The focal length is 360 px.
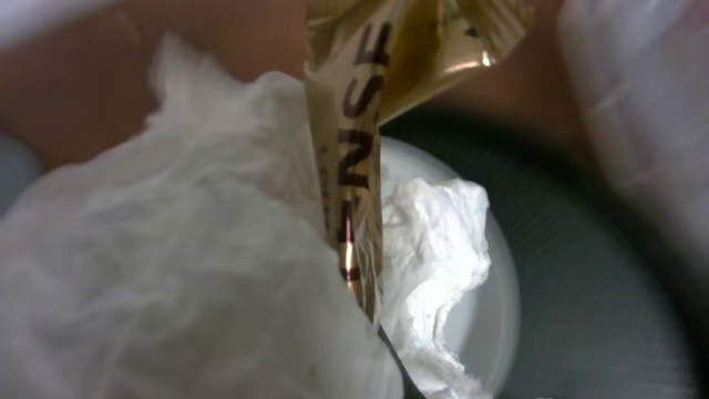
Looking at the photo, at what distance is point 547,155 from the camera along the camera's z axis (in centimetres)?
21.7

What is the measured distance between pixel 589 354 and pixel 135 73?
383 millimetres

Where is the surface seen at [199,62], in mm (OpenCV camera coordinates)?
(-121, -109, 286)

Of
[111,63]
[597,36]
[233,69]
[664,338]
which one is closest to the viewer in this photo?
[664,338]

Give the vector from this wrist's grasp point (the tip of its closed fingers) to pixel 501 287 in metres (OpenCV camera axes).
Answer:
(0.090, 0.018, 0.119)

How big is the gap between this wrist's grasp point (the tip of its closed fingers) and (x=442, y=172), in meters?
0.153

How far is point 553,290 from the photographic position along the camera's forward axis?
20.9cm

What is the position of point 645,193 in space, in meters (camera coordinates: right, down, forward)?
(0.166, -0.003, 0.202)

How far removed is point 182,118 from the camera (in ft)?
0.937

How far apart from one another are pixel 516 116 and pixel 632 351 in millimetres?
148

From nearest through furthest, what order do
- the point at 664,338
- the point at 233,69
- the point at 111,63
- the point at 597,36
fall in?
the point at 664,338 < the point at 597,36 < the point at 233,69 < the point at 111,63

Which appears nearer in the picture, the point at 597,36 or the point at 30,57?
the point at 597,36

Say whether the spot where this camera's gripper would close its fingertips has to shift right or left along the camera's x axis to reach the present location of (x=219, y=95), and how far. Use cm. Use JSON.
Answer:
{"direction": "left", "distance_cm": 10.3}

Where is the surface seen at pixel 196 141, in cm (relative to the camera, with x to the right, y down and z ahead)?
(-12.2, -4.5, 28.3)

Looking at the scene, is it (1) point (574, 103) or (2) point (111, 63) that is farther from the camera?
(2) point (111, 63)

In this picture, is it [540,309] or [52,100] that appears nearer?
[540,309]

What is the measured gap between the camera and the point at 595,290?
20.4cm

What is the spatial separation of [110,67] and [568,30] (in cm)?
35.1

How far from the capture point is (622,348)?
0.651 feet

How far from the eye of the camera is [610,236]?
0.199 meters

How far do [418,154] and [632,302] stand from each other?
14.7 cm

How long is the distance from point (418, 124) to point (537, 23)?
0.099m

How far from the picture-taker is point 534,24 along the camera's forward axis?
229mm

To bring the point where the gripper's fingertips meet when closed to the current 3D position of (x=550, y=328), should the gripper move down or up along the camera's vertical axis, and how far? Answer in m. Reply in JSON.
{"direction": "down", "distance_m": 0.041}

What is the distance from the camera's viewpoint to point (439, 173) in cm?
22.7

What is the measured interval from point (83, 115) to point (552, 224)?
0.372 metres

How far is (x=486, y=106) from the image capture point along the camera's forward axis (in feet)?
0.752
